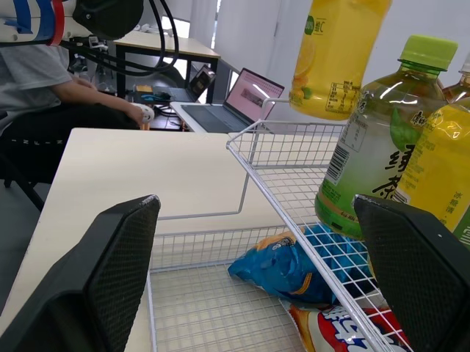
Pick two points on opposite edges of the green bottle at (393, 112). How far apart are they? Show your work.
Actual span ≈ 15.1 cm
Edge pixels: (328, 225), (437, 38)
Apparent span = √((437 − 328)² + (225 − 38)²) = 216 px
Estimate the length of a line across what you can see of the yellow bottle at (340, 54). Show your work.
Actual span ≈ 5.4 cm
Edge pixels: (302, 41), (366, 63)
Apparent span = √((366 − 302)² + (63 − 41)²) = 68 px
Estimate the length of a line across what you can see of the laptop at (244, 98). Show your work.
Actual span ≈ 36.1 cm
Edge pixels: (200, 125), (272, 81)
Apparent span = √((272 − 200)² + (125 − 81)²) = 84 px
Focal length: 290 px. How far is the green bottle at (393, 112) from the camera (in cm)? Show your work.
Distance = focal length × actual span ÷ apparent span = 290 × 15.1 ÷ 216 = 20.3 cm
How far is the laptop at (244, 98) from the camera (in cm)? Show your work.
Distance = focal length × actual span ÷ apparent span = 290 × 36.1 ÷ 84 = 124.6 cm
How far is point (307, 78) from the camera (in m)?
0.234
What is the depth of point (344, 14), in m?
0.203
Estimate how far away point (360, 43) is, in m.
0.212
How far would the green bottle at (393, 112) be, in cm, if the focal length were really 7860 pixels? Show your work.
Distance = focal length × actual span ÷ apparent span = 7860 × 15.1 ÷ 216 = 549.5 cm
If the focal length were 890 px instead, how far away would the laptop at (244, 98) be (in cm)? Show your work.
Distance = focal length × actual span ÷ apparent span = 890 × 36.1 ÷ 84 = 382.5 cm
